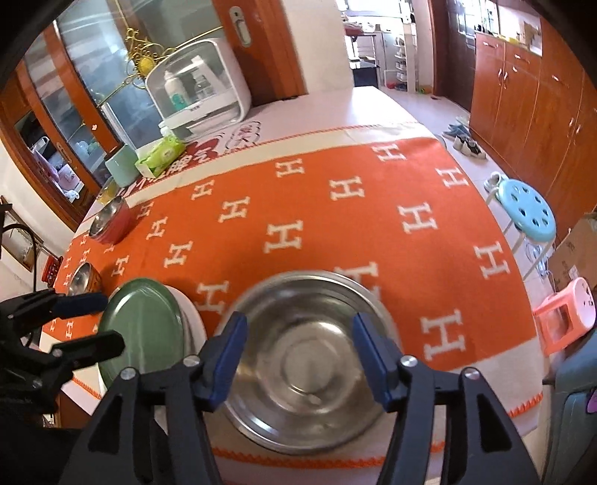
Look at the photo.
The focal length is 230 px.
Q: Where along the depth axis is the point at (x=252, y=176), counting from the camera?
A) 8.9 cm
B) 79.1 cm
C) 38.2 cm
D) 18.5 cm
A: C)
Q: From the camera's point of view, how much farther is the point at (x=200, y=138) than the point at (x=448, y=202)?
A) 51.9 cm
B) 20.3 cm
C) 12.7 cm
D) 32.5 cm
A: D)
Q: Tell me how far it is between the point at (x=143, y=278) and the point at (x=200, y=138).
A) 52.5 cm
B) 13.4 cm
C) 21.2 cm
D) 33.4 cm
A: A)
Q: Which of these is closer to the viewer: the point at (x=437, y=174) or the point at (x=378, y=264)?
A) the point at (x=437, y=174)
B) the point at (x=378, y=264)
A: B)
Q: For the log: distance between the point at (x=448, y=202) and the point at (x=252, y=176)?
A) 19.6 cm
B) 32.2 cm
A: B)
Q: Tell me the distance between the camera and the point at (x=143, y=278).
A) 24.9 cm
B) 12.2 cm
A: A)
Q: Find the depth of the point at (x=444, y=225).
A) 50.6 cm
B) 24.2 cm
C) 105.8 cm
A: B)
Q: How far apart are the point at (x=378, y=264) and the point at (x=444, y=225) in real space, point to point?
A) 66.3 cm
B) 19.5 cm
C) 10.6 cm
D) 35.9 cm
A: C)
